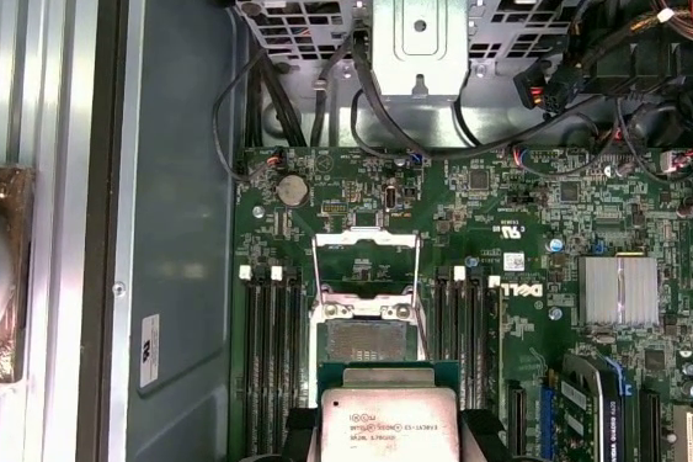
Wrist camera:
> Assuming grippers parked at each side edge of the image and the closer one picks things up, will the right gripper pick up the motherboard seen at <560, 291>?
yes
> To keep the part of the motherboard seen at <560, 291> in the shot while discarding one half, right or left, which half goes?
left
